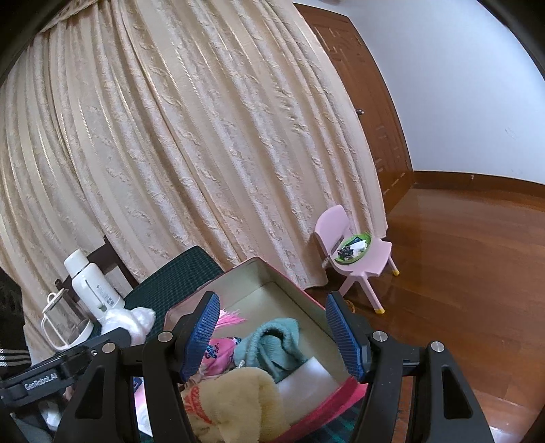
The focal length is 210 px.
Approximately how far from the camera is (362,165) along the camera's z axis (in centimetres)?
114.6

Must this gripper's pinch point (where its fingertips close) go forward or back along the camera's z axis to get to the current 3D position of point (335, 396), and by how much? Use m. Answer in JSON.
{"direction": "back", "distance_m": 0.026}

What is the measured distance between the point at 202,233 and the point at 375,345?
83.6cm

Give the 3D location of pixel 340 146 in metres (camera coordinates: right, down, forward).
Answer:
(0.384, -0.533, 1.073)

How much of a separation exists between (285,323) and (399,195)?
6.669 feet

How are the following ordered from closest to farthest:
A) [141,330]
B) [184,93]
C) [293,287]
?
[141,330], [293,287], [184,93]

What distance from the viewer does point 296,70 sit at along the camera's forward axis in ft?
2.783

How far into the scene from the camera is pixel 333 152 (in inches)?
42.33

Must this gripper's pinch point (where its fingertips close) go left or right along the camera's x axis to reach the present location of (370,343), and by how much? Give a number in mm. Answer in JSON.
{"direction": "right", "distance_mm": 38}

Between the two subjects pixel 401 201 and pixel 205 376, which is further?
pixel 401 201

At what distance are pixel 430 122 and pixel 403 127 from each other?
1.050 ft

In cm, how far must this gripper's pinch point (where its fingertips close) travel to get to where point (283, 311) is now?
15.9

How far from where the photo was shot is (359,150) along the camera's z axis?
1111 millimetres

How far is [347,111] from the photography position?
1.024 metres

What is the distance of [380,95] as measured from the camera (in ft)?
4.718

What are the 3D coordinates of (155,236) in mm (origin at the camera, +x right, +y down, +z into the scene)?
(-490, -13, 784)

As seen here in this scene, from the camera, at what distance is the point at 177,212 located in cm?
75.7

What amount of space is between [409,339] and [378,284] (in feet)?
1.390

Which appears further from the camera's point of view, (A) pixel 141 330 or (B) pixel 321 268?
(B) pixel 321 268

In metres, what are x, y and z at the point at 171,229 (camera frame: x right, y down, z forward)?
(-0.389, -0.038, 0.740)

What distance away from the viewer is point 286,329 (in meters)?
0.175

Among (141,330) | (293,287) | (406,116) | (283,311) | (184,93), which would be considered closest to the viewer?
(141,330)

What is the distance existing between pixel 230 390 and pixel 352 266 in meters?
0.940

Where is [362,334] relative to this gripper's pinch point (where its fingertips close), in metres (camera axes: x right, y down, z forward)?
(0.036, 0.003, -0.054)

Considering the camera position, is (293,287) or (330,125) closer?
(293,287)

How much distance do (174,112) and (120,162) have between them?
0.970ft

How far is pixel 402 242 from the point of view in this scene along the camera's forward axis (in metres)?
1.313
